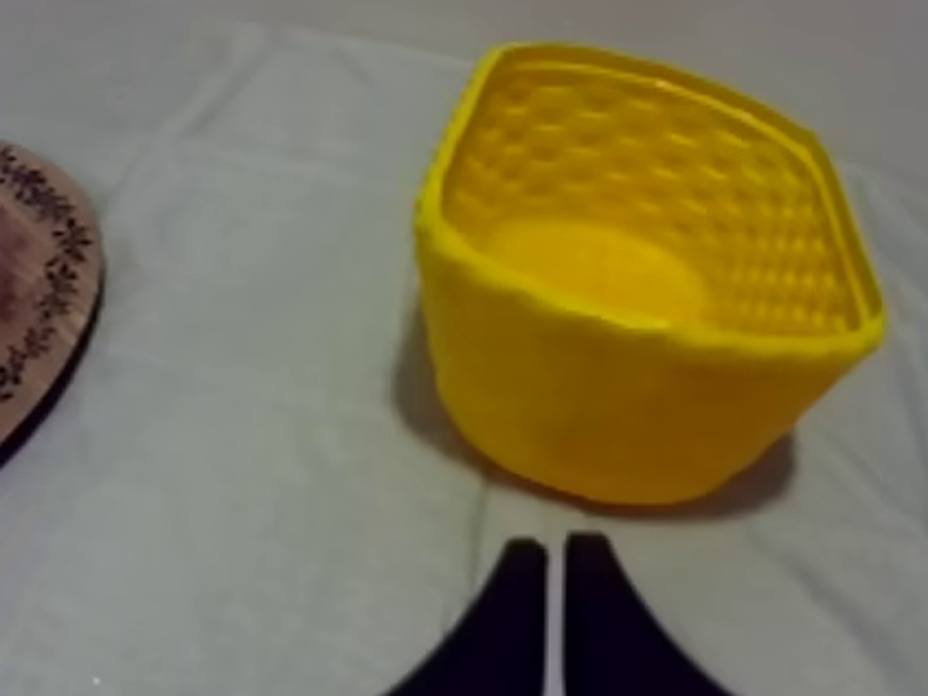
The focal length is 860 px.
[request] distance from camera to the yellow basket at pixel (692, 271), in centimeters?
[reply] 47.5 cm
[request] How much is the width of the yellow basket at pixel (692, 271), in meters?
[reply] 0.161 m
